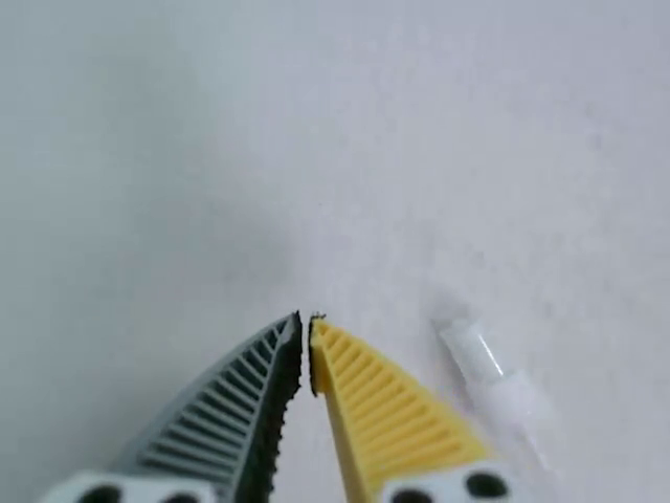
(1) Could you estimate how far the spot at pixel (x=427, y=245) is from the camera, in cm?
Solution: 20.1 centimeters
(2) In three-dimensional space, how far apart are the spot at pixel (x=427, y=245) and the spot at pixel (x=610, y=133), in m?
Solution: 0.089 meters
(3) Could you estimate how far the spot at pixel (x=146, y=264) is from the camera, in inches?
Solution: 8.6 inches
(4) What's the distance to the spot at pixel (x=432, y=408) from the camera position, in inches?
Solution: 3.8 inches
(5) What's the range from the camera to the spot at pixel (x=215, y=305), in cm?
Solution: 21.0 centimeters
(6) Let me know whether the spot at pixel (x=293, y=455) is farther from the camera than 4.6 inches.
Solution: yes
